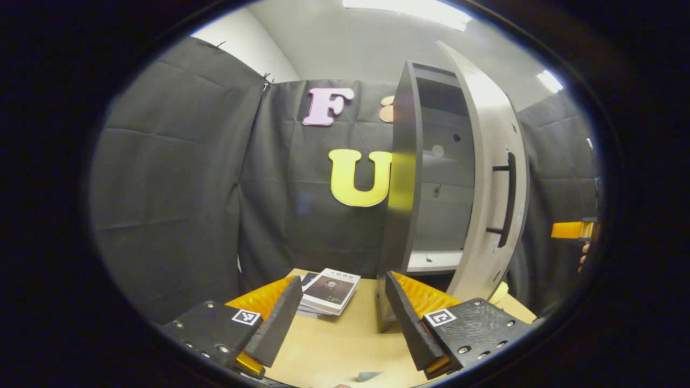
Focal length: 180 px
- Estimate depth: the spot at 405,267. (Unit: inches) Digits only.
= 13.5
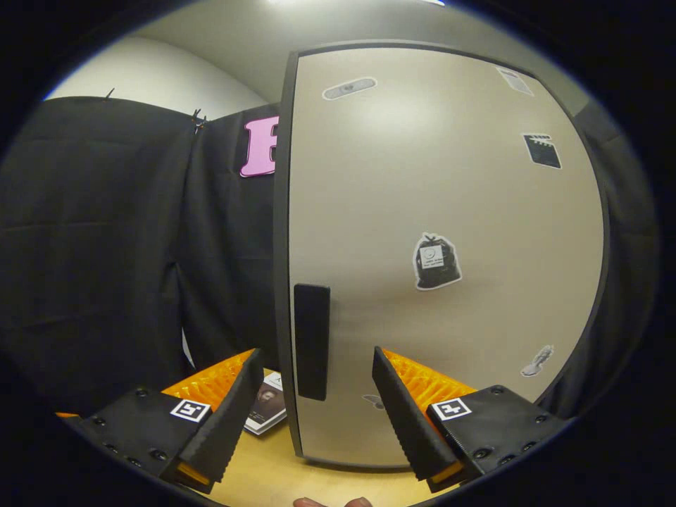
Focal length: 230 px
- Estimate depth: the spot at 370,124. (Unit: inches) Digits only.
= 7.6
